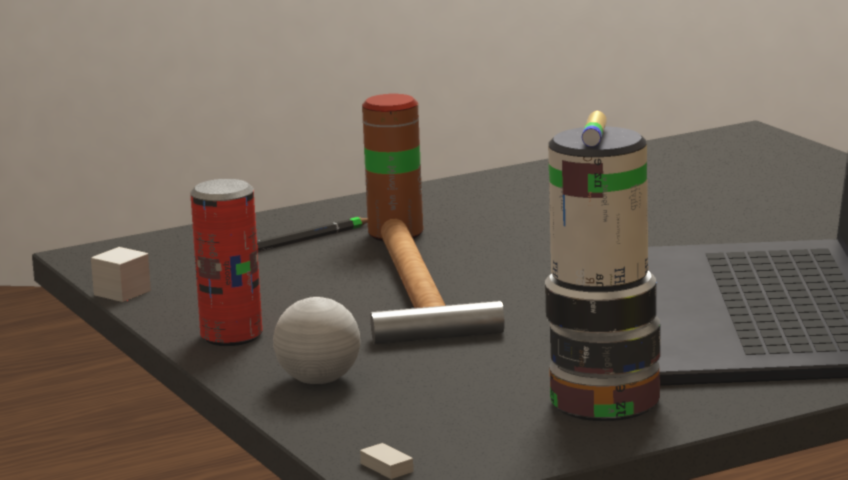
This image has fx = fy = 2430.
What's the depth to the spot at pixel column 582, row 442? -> Close to 1.82 m.
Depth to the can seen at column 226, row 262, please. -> That's 2.03 m.
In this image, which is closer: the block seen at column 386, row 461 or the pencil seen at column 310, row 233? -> the block
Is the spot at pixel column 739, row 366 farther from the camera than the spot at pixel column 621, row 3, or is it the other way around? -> The spot at pixel column 621, row 3.
